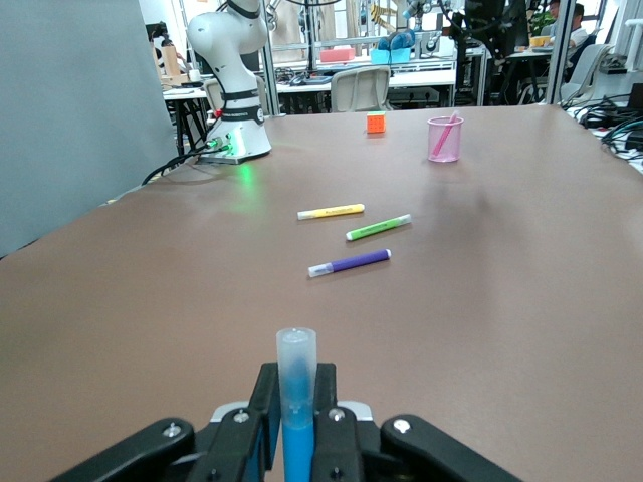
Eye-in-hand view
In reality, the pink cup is 7 cm wide.
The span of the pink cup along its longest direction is 12 cm.
